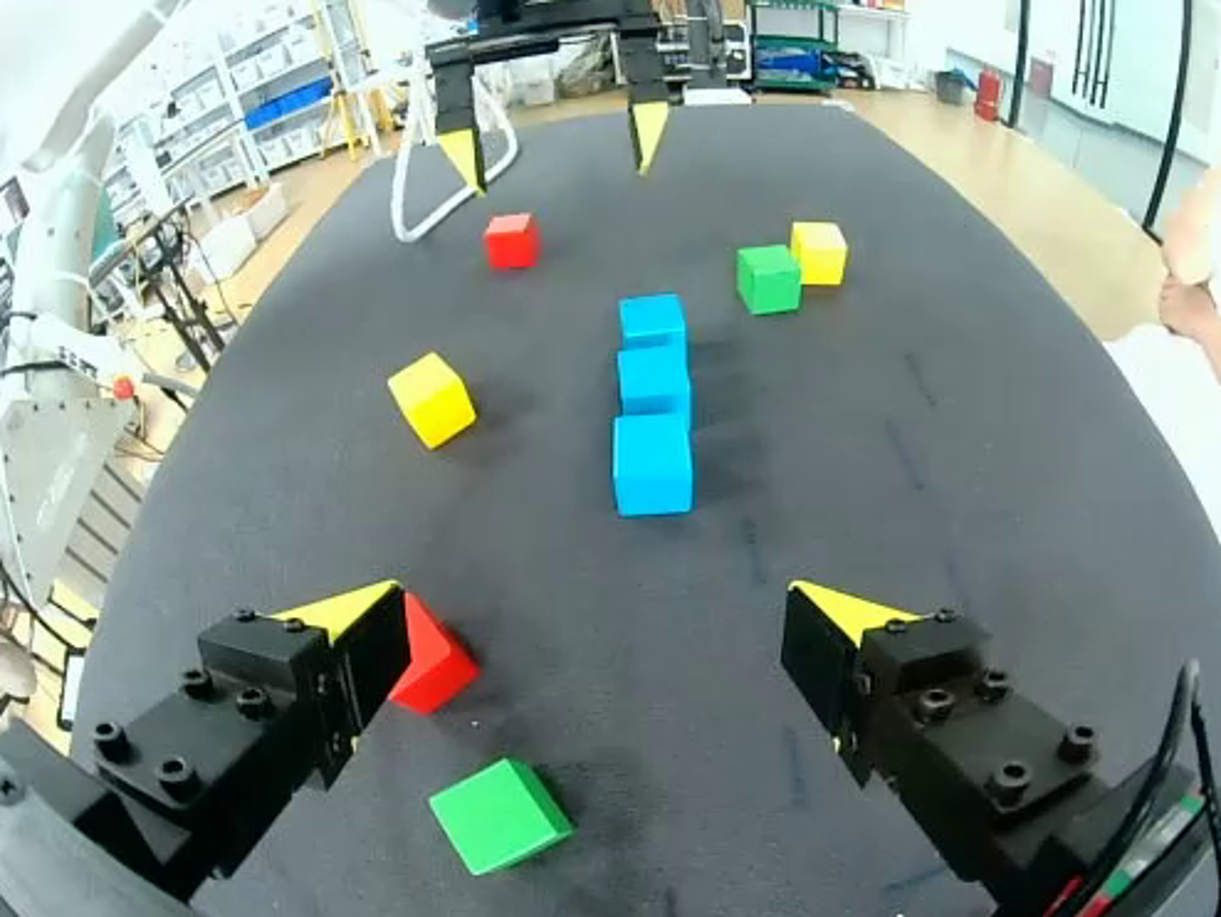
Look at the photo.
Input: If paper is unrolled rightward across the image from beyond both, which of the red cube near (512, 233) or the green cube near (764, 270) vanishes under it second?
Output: The green cube
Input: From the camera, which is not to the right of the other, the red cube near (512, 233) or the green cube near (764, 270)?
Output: The red cube
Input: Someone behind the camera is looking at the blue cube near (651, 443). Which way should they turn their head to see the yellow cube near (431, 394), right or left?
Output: Left
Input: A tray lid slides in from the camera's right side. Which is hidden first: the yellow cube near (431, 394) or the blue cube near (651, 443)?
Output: The blue cube
